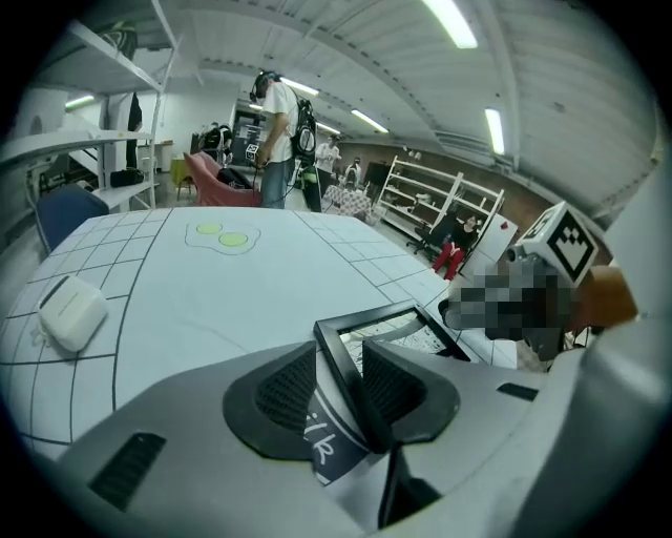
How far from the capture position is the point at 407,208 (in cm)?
409.2

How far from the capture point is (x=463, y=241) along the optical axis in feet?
7.822

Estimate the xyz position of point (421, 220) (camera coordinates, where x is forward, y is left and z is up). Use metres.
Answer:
(3.799, -2.170, 1.218)

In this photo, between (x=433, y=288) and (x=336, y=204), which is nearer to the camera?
(x=433, y=288)

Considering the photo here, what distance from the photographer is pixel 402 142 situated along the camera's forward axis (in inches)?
152.66

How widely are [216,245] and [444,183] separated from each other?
4647 millimetres

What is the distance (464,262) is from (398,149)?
11.995ft

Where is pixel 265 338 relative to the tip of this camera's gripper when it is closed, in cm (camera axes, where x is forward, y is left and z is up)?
(1.5, 7.2, -1.0)

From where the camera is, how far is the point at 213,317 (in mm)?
120

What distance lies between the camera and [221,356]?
9.7 cm

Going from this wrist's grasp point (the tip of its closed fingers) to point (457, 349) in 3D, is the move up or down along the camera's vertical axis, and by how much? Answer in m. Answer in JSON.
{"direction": "down", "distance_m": 0.059}

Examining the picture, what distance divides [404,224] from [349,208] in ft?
7.535

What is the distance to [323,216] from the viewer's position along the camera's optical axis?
46.1 centimetres

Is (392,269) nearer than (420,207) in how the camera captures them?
Yes

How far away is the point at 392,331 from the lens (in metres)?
0.178

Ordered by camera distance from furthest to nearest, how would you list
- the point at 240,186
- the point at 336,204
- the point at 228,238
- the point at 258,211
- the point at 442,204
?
the point at 442,204 → the point at 336,204 → the point at 240,186 → the point at 258,211 → the point at 228,238

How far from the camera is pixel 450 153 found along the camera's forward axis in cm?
312.1

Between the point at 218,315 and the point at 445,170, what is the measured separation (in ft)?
16.498

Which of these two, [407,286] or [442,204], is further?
[442,204]

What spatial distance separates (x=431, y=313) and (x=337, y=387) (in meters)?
0.184

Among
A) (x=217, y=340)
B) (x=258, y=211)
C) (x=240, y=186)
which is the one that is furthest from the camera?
(x=240, y=186)

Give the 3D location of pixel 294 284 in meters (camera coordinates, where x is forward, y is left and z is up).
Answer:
(0.194, 0.055, -0.022)

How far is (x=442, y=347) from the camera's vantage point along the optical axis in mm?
175

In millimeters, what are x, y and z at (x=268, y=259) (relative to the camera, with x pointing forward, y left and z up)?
(218, 101, 11)

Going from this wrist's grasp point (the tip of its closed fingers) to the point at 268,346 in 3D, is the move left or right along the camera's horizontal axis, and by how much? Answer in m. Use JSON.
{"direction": "left", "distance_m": 0.068}

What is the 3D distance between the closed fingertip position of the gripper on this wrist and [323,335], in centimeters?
3.8

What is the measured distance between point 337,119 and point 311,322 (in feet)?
21.155
